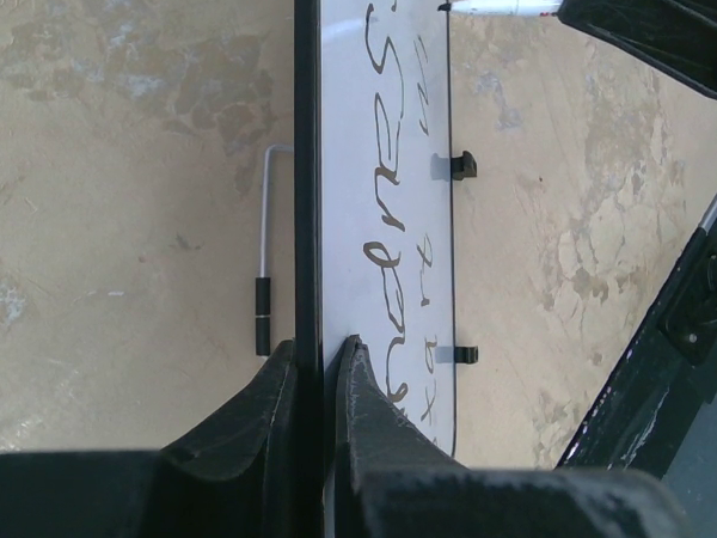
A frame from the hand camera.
Taking depth into account, the point at 529,188 and the point at 22,156 are 39.6 centimetres apart.
Measured from the camera, the point at 529,188 is 46.9 centimetres away.
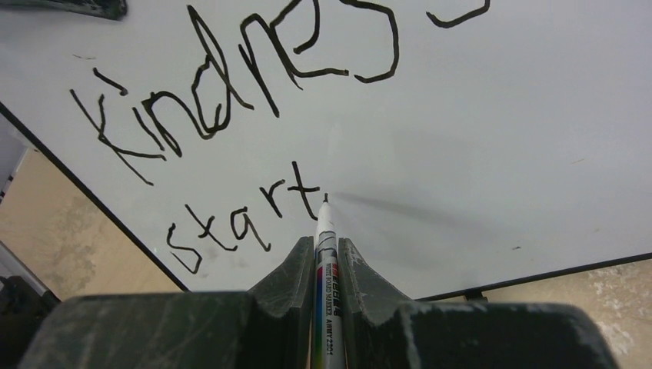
Taking depth into account, the point at 481,108 and the point at 383,168 are 6.2 centimetres apart.
Measured from the camera, the point at 383,168 is 20.0 centimetres away.
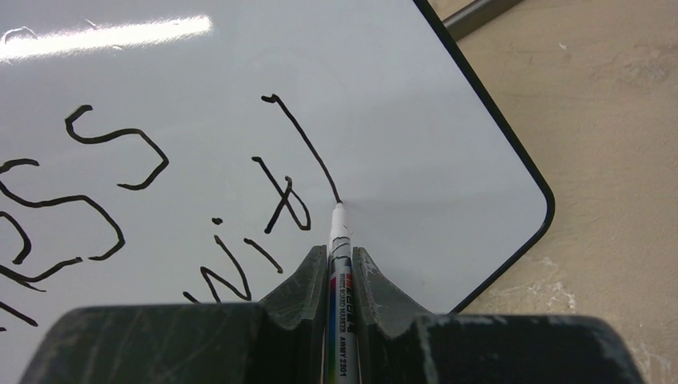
Taking depth into account, the point at 395,164 and the point at 320,170 are 4.3 centimetres apart.
Measured from the camera, the point at 245,22 is 15.9 centimetres away.
